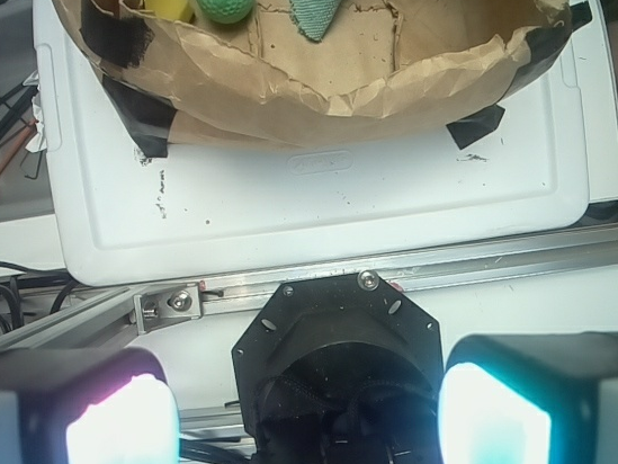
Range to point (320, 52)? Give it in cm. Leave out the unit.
25.7

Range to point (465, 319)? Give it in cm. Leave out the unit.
26.7

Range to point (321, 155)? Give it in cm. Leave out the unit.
26.7

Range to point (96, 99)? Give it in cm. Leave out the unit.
26.2

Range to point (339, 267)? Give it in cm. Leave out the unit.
26.5

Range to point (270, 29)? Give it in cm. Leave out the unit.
25.5

